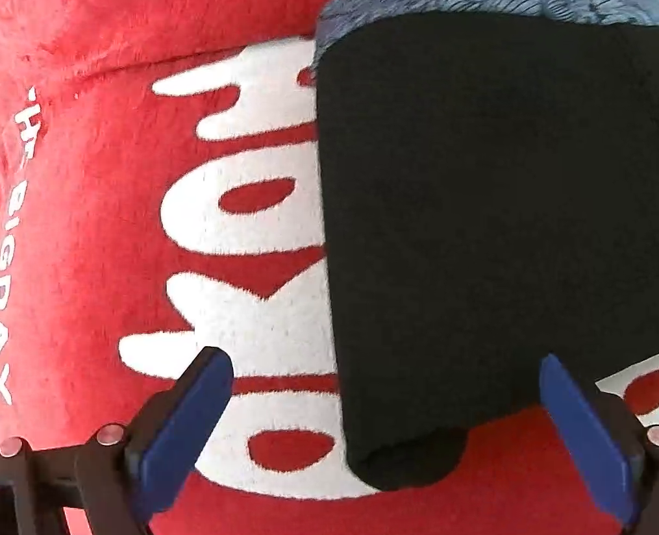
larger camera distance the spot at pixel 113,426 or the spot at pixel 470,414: the spot at pixel 470,414
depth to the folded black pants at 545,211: 130 millimeters
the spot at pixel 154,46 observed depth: 250 millimeters
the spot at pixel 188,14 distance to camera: 233 millimeters
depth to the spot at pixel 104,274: 237 millimeters
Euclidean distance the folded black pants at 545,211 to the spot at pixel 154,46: 286 millimeters
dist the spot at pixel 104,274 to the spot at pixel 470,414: 232 millimeters
